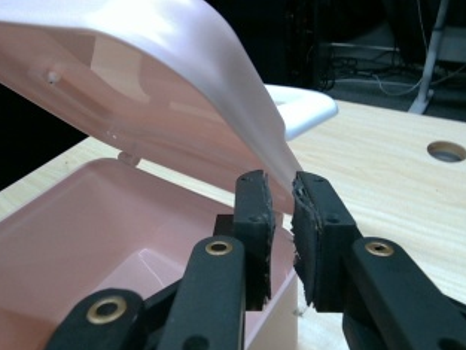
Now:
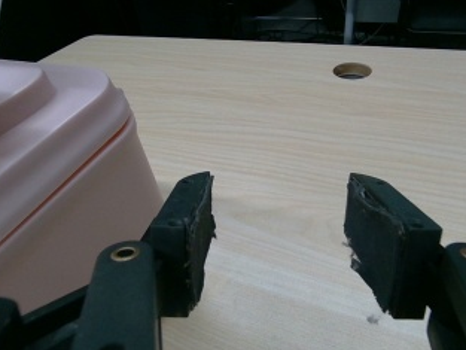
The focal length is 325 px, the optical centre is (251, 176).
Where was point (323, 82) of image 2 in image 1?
[417, 161]
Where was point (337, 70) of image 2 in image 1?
[430, 147]
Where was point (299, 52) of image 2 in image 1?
[392, 122]
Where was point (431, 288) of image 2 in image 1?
on the gripper
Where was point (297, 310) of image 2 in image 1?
out of view
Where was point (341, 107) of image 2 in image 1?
[436, 194]
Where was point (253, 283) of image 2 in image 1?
out of view
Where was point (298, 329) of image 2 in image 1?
out of view
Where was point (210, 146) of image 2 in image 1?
hidden
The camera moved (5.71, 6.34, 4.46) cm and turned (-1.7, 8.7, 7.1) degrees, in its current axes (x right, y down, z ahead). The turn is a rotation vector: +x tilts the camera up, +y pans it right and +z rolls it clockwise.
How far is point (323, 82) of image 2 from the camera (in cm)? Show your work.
In image 1: (417, 161)
Lens distortion: small
With the camera's turn undone = (417, 161) rotated by (1.7, -8.7, -7.1) degrees = (356, 136)
Shift in y = 136 - 82 = 54 px
Pixels from centre = 136 - 176 = -40 px
Depth = (focal length * move down - pixels from centre * move ahead) / shift = (325 * 6.34 - (-40) * 4.46) / 54 = (2060.5 - (-178.4)) / 54 = 2238.9 / 54 = 41.5 cm
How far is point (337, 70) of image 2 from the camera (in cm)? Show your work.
In image 1: (430, 147)
Lens distortion: small
With the camera's turn undone = (430, 147) rotated by (1.7, -8.7, -7.1) degrees = (366, 122)
Shift in y = 122 - 70 = 52 px
Pixels from centre = 122 - 176 = -54 px
Depth = (focal length * move down - pixels from centre * move ahead) / shift = (325 * 6.34 - (-54) * 4.46) / 52 = (2060.5 - (-240.84)) / 52 = 2301.34 / 52 = 44.3 cm
